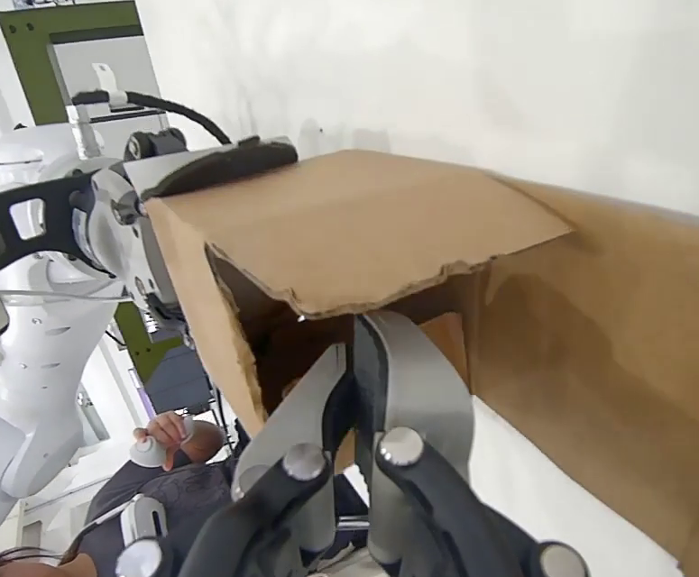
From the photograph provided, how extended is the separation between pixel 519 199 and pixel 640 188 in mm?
28

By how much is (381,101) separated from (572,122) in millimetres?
82

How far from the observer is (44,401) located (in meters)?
0.398

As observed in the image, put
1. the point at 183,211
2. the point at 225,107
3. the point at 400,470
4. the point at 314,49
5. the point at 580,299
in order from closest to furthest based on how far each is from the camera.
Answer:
the point at 400,470, the point at 580,299, the point at 183,211, the point at 314,49, the point at 225,107

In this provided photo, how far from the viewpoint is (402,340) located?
99 mm

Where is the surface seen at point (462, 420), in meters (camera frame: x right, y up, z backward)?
(0.024, -0.028, -0.089)

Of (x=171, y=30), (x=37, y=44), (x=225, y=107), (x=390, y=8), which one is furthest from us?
(x=37, y=44)

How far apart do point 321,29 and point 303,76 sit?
0.095 ft

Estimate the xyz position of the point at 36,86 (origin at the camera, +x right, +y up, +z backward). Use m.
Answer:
(-0.495, 0.321, -0.703)

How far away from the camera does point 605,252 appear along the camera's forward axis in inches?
3.62

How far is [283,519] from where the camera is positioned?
7.3cm

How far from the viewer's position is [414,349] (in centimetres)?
9.8

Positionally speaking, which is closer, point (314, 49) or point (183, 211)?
point (183, 211)

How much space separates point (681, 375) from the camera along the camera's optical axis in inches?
3.24

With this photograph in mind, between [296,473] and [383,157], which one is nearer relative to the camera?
[296,473]

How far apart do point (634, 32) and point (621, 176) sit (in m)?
0.027

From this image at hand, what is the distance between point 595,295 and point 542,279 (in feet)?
0.053

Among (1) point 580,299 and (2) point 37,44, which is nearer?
(1) point 580,299

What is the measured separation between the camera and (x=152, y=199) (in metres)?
0.142

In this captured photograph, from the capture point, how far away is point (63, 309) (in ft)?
1.083

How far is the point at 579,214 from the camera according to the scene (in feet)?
0.314

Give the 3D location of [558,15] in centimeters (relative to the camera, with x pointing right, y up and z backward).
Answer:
(4.6, 6.0, -9.5)

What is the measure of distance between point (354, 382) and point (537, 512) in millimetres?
100
